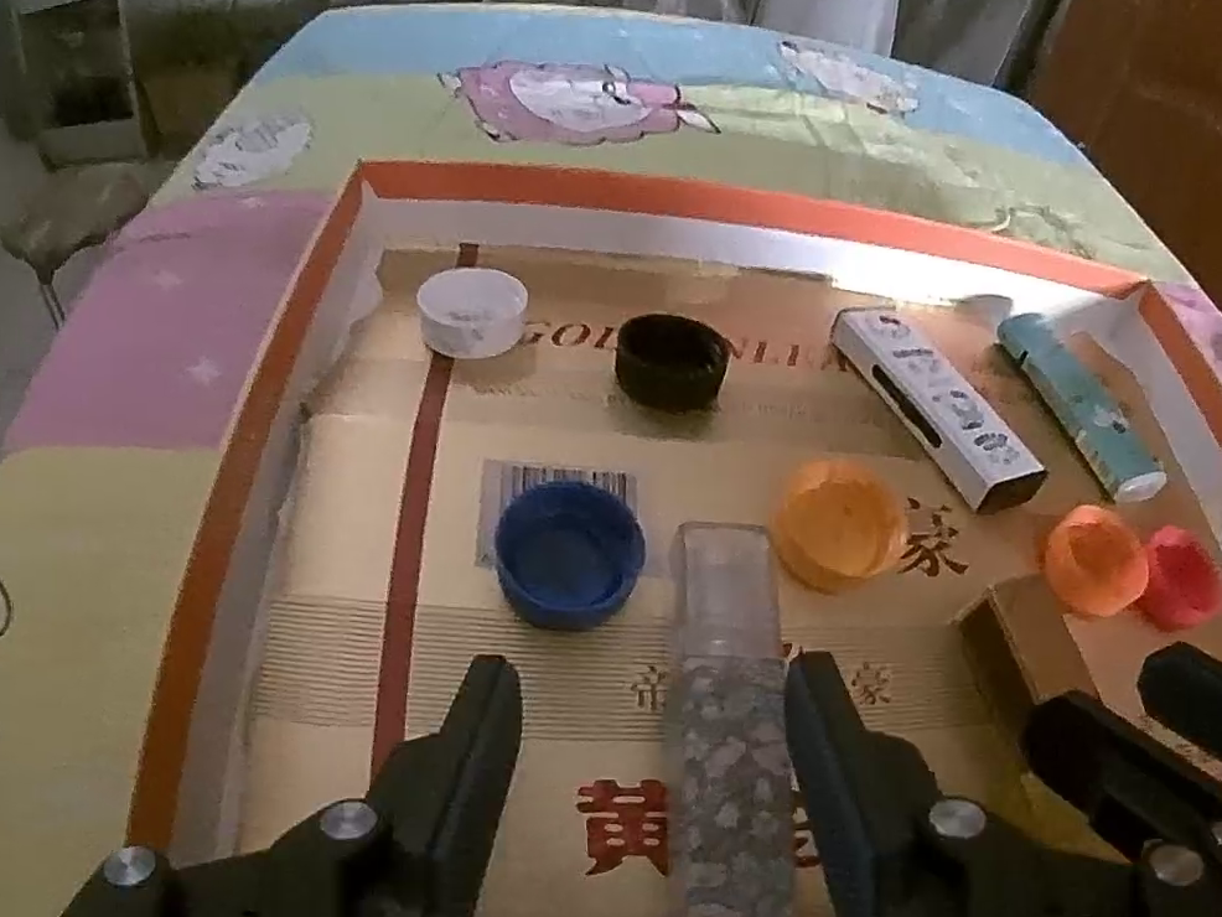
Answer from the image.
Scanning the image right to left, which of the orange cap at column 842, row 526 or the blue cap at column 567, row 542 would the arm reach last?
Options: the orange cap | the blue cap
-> the blue cap
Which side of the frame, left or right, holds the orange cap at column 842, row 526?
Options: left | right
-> right
